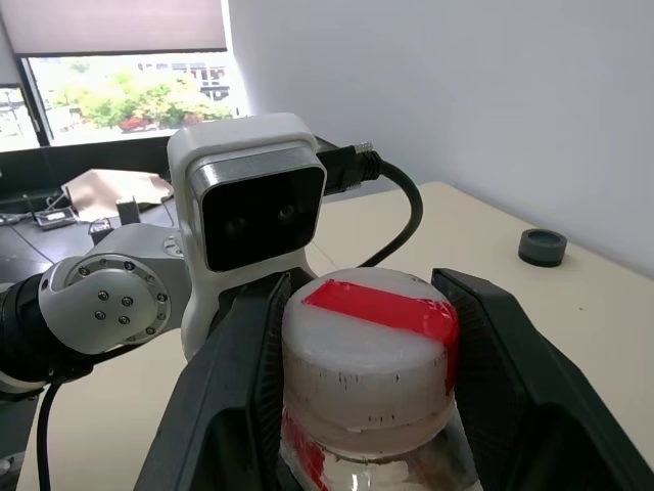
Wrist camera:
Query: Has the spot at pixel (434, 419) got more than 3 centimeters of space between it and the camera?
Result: yes
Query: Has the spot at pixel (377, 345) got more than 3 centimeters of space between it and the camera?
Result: yes
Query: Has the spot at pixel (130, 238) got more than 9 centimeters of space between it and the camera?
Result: yes
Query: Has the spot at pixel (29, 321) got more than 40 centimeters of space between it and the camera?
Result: no
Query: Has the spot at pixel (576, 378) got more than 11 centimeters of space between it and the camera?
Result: no
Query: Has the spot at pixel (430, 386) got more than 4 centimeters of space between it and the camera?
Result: yes
